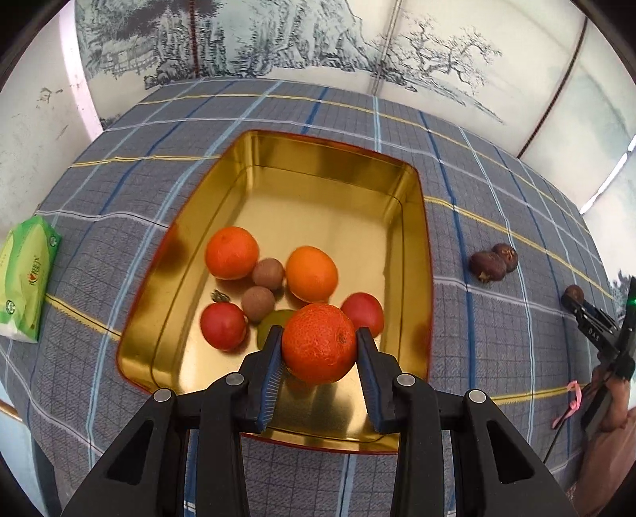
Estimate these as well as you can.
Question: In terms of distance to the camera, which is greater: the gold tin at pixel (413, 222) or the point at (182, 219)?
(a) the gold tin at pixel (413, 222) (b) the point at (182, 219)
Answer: a

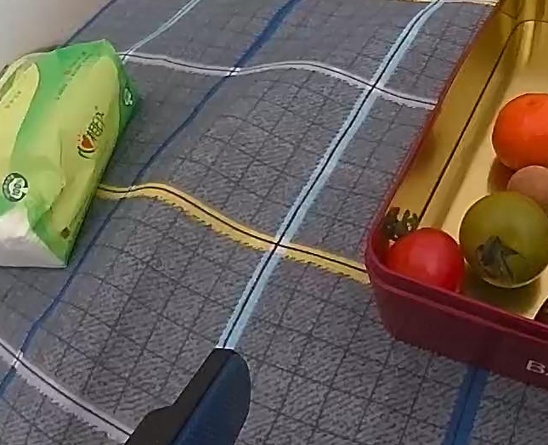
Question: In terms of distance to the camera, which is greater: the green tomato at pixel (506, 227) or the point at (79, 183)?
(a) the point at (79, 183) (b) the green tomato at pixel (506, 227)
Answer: a

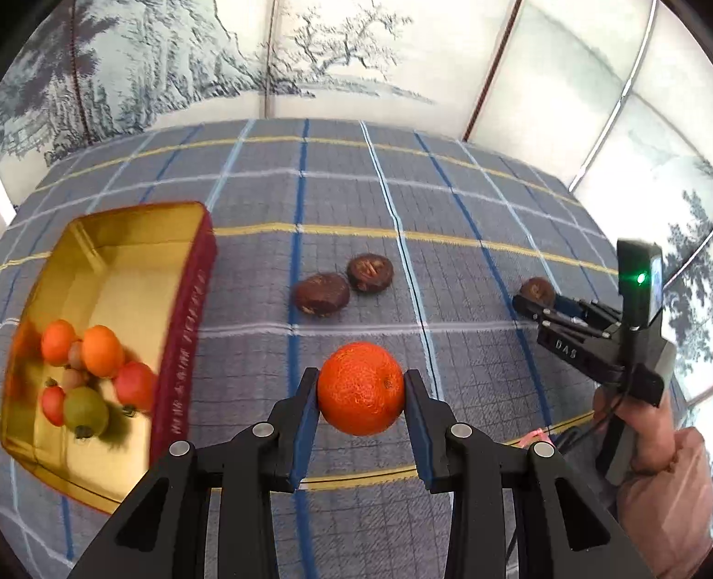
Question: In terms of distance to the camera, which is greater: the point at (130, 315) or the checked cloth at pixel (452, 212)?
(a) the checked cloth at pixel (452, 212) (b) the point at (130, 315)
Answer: a

